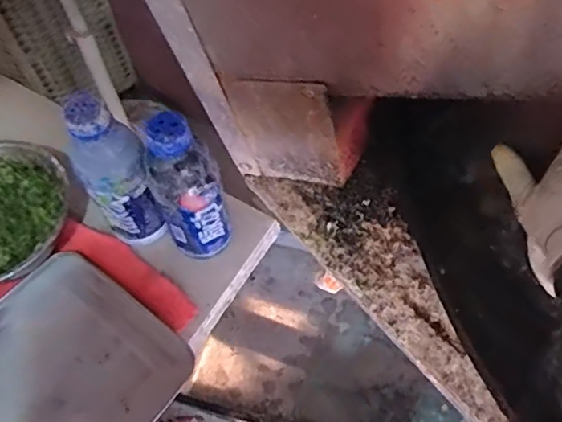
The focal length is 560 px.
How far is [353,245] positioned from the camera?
582 mm

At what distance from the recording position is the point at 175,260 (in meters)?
0.70

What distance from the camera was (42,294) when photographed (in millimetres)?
669

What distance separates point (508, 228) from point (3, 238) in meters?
0.55

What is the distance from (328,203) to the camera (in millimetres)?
604

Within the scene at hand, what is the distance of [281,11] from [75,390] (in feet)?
1.47

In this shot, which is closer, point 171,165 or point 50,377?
point 171,165

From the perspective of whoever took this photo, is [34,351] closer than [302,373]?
Yes

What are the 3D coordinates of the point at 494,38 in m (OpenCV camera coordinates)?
(0.147, -0.118, 0.370)

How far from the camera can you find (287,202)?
619 millimetres

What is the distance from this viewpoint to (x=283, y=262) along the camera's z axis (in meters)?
0.98

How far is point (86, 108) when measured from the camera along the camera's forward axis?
1.735 ft

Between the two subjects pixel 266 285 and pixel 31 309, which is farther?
pixel 266 285

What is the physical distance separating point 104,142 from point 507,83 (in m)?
0.36

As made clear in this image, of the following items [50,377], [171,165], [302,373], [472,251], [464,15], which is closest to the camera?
[464,15]

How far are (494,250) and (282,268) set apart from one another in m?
0.53

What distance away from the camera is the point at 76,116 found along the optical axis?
0.53m

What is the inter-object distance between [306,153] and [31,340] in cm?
36.9

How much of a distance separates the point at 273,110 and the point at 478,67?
0.18 meters

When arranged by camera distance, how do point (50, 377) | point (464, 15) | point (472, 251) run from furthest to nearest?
1. point (50, 377)
2. point (472, 251)
3. point (464, 15)

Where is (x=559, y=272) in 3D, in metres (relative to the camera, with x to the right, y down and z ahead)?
(0.197, 0.043, 0.374)

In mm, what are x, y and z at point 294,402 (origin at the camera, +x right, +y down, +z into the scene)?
(23, 297, 864)

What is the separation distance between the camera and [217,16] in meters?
0.40
